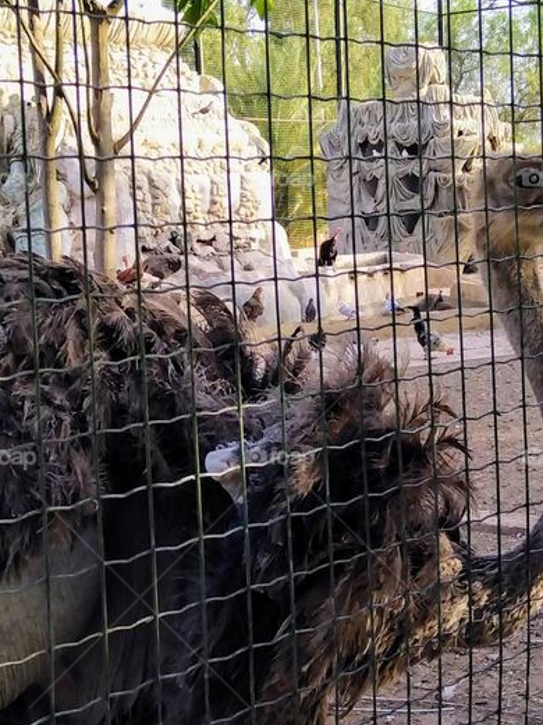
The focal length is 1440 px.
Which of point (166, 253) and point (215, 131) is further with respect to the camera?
point (215, 131)

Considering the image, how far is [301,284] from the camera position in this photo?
944 centimetres

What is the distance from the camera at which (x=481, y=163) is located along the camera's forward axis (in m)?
3.32

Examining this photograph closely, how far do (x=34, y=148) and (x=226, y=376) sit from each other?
8.03m

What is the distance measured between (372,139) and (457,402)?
23.5 ft

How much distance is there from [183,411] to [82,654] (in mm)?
468

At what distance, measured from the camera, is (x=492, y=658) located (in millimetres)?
5060

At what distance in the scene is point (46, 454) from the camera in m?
2.22

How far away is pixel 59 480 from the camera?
7.25 ft

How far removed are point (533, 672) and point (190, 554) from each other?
2685 mm

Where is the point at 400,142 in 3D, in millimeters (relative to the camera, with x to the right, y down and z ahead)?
(1165, -1991, 13052)

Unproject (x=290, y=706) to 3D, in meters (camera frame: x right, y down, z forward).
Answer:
(0.03, 0.61, 2.54)

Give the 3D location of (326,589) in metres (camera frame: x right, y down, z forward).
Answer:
(0.09, 0.39, 2.48)

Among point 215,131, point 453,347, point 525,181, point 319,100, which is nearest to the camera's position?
point 319,100

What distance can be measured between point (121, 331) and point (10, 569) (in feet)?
1.61

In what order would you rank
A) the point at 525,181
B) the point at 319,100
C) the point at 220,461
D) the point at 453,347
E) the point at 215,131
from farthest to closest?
the point at 215,131 > the point at 453,347 > the point at 525,181 > the point at 220,461 > the point at 319,100

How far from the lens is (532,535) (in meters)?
2.96

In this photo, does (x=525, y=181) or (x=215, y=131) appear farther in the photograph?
(x=215, y=131)

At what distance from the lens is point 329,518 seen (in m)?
2.18

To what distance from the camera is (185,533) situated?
2.63 metres

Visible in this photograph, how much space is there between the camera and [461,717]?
14.6ft

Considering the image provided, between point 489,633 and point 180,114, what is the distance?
1.44 metres

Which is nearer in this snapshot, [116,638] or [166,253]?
[116,638]
